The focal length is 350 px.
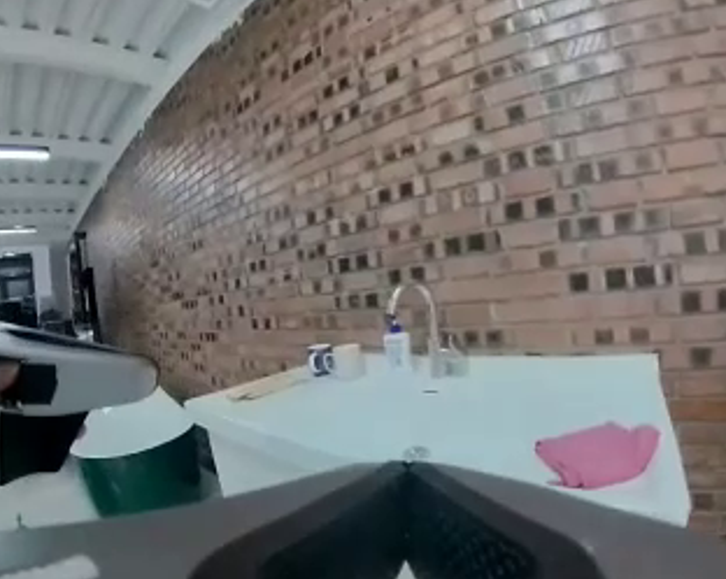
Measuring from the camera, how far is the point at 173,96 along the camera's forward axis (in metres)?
1.977

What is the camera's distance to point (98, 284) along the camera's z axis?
3535 mm

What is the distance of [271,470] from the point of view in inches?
27.29

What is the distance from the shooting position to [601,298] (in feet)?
2.161

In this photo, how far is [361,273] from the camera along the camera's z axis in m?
1.083

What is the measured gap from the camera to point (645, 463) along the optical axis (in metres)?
0.316

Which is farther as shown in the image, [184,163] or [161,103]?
[161,103]

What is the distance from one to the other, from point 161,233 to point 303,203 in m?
1.392

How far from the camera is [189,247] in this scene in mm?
1845

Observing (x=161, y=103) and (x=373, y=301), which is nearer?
(x=373, y=301)

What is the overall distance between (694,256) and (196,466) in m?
1.921

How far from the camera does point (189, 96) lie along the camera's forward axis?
5.939 feet

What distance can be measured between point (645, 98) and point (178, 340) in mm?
2418

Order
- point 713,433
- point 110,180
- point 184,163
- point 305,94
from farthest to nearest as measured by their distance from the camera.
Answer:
point 110,180
point 184,163
point 305,94
point 713,433

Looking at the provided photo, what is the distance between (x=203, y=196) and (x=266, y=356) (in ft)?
2.905

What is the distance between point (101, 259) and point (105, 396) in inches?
165.07

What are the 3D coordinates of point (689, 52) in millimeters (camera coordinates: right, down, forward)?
(673, -514, 464)

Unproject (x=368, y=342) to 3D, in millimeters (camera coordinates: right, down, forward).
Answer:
(17, 168, 1095)

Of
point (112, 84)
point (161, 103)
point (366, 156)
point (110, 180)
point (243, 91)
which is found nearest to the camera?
point (366, 156)

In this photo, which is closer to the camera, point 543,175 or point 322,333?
point 543,175

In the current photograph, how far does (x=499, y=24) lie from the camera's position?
2.389 ft

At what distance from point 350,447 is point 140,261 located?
252.4cm

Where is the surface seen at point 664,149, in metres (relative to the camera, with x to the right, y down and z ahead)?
(0.614, -0.295, 0.540)
